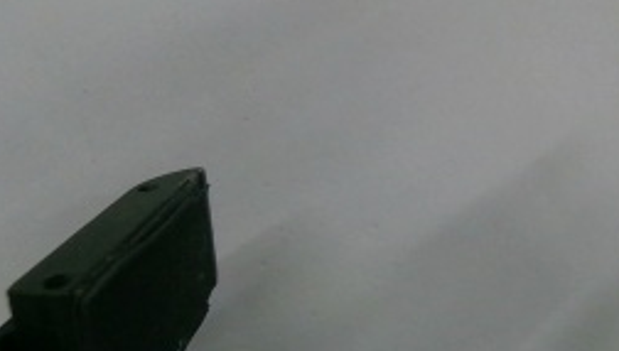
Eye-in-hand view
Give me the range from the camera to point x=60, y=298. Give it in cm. About 6.3 centimetres.
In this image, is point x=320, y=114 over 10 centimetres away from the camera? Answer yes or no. Yes.
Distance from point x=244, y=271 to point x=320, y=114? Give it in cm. About 4.2 centimetres.
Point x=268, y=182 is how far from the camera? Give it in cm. About 12.8 centimetres.
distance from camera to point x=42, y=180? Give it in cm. About 13.2 centimetres.
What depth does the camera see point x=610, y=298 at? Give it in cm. About 11.0 centimetres.
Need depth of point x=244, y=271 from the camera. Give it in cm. About 11.9 centimetres.
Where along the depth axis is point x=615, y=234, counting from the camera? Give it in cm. About 11.5 centimetres.
